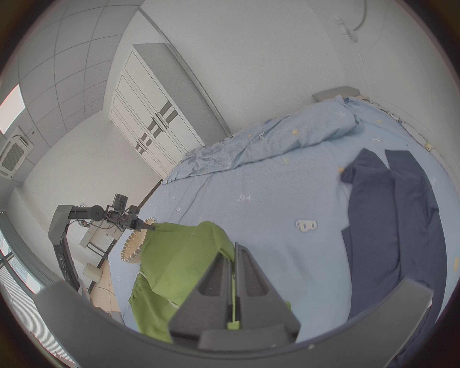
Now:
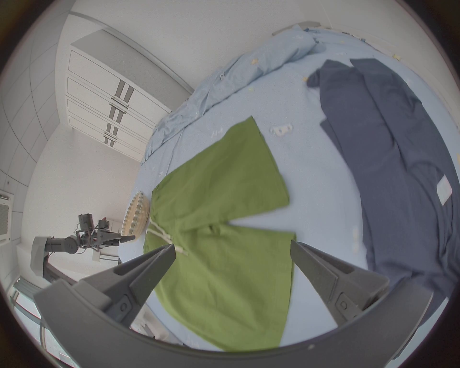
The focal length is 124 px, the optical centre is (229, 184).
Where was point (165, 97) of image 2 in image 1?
[203, 131]
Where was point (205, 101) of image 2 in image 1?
[240, 156]
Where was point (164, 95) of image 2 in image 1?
[202, 129]
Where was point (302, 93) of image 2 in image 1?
[333, 186]
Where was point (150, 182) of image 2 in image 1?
[166, 211]
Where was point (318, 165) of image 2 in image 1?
[327, 273]
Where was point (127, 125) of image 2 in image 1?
[161, 143]
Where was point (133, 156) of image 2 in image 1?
[156, 170]
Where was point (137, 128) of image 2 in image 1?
[169, 148]
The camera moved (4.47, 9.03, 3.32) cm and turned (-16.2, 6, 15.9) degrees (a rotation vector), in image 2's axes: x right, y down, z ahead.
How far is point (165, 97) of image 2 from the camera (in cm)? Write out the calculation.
Match in image 1: (203, 131)
Lens distortion: too large to triangulate
Depth by eye ≈ 107.3 cm
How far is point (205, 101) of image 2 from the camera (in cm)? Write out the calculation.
Match in image 1: (240, 156)
Lens distortion: too large to triangulate
Depth by eye ≈ 53.5 cm
